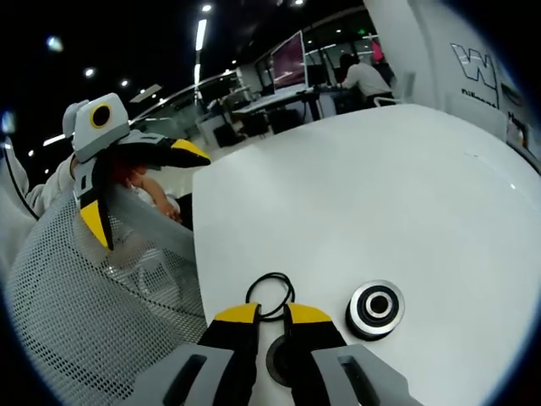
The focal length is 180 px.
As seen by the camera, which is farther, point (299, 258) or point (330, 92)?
point (330, 92)

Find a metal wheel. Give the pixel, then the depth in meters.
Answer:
[278, 361], 0.083 meters

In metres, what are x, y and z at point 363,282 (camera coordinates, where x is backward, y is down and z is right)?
(-0.128, 0.056, 0.076)

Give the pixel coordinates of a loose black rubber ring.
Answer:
(270, 296)

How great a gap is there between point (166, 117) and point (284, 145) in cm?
536.7

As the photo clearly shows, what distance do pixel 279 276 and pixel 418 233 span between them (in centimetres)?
15.0

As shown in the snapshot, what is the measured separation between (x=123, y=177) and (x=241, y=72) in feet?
17.791

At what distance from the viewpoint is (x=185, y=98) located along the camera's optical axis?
3.846 m

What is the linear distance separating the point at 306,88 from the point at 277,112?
89.48 inches

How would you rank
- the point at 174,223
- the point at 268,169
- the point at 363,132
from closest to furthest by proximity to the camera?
the point at 174,223 → the point at 268,169 → the point at 363,132

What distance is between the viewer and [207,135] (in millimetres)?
3430

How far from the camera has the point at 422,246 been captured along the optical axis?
128 millimetres

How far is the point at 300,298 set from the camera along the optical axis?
0.136 metres

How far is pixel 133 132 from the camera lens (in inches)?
6.12

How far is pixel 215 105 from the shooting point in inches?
121.85

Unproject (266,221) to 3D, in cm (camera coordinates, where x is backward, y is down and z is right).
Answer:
(-22.0, 0.8, -0.7)

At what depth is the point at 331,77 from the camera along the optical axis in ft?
8.408

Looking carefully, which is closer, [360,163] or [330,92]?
[360,163]

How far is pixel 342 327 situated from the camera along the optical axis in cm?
10.6
